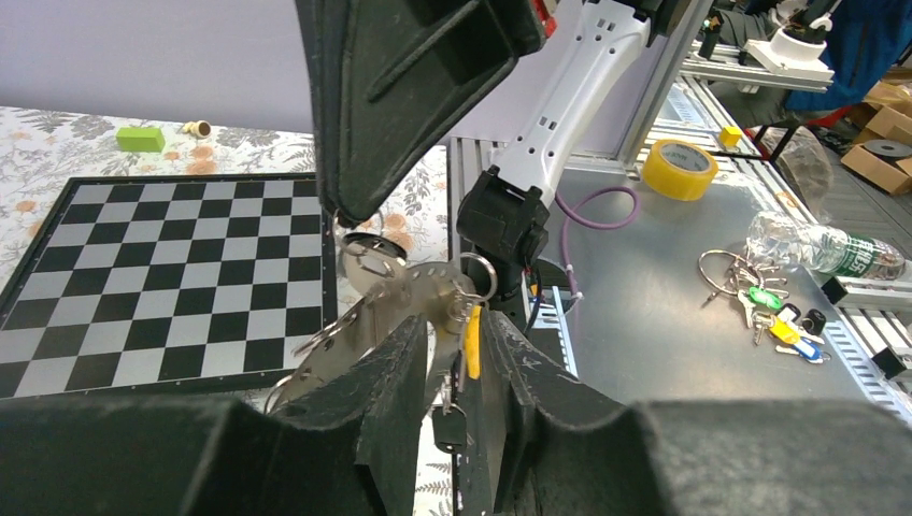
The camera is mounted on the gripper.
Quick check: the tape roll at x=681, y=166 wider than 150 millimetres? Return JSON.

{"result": false}

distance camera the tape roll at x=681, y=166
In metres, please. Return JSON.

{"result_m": 0.729}

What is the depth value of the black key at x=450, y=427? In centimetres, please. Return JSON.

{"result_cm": 42.9}

